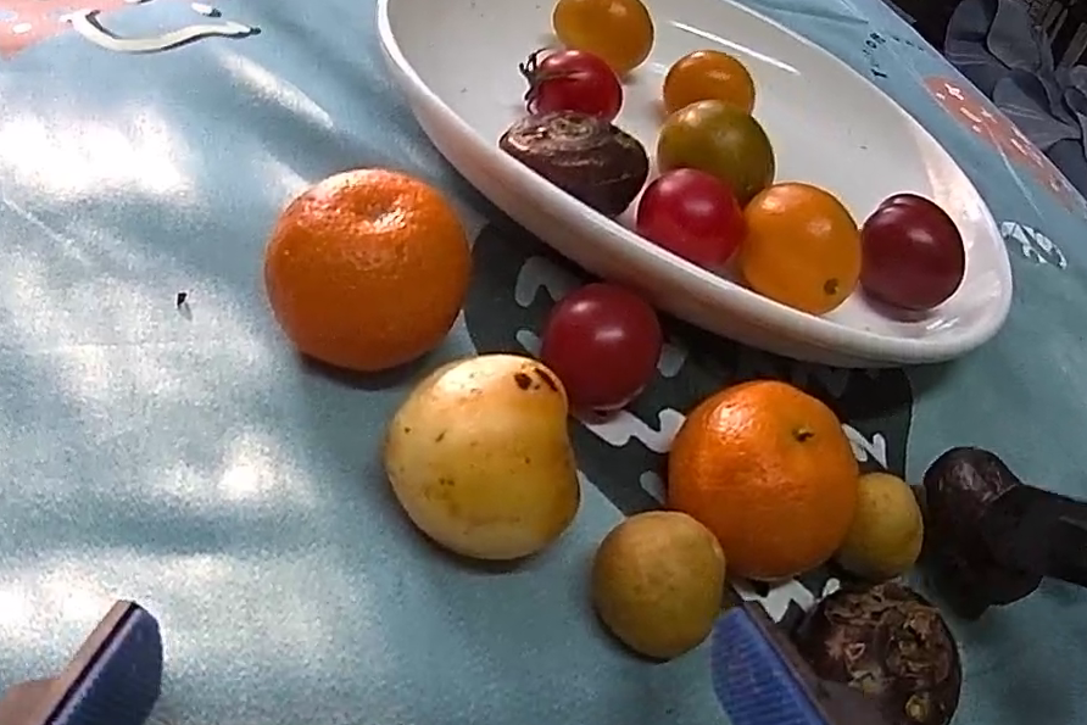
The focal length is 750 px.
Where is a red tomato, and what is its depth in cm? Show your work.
Position in the image: (600, 339)
Endpoints: (570, 293), (637, 393)
Size in the image = sqrt((637 - 570)**2 + (393 - 293)**2) = 120 px
True size ~ 2.8 cm
Distance = focal length * true size / size in the image = 750 * 2.8 / 120 = 17.5 cm
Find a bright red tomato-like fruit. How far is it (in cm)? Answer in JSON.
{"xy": [910, 245], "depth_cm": 19.9}
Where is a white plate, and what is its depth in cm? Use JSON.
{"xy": [464, 15], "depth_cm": 27.4}
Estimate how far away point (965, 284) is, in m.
0.22
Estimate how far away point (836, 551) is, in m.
0.15
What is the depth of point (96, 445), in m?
0.14
